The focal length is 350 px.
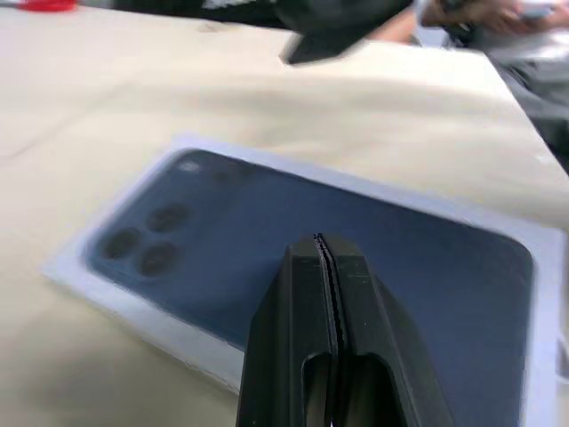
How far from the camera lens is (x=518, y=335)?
0.097 metres

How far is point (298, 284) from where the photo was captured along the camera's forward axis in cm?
6.9

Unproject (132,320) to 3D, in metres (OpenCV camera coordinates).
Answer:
(-0.053, 0.037, 0.121)

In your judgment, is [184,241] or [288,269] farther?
[184,241]

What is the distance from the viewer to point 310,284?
0.069m

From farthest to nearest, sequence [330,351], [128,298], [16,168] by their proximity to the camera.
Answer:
1. [16,168]
2. [128,298]
3. [330,351]

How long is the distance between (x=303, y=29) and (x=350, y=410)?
144mm

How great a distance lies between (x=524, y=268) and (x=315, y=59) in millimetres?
118

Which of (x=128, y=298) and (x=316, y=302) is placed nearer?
(x=316, y=302)

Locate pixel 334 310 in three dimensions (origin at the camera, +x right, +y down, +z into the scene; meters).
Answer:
(0.009, 0.018, 0.065)

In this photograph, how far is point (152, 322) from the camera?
11.9 centimetres

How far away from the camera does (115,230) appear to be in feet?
0.491

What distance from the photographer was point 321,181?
0.499 ft

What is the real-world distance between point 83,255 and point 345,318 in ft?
0.410

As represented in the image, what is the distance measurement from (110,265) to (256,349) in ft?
0.320

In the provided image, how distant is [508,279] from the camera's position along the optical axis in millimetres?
108

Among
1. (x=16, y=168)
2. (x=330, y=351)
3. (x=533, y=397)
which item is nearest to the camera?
(x=330, y=351)

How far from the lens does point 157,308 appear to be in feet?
0.397

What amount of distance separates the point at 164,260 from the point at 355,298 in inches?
3.45

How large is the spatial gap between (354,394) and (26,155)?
25.9cm

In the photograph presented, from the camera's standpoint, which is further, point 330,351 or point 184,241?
point 184,241

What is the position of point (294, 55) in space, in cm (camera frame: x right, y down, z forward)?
(0.4, -7.2, 15.7)

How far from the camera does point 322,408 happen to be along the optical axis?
0.060 metres
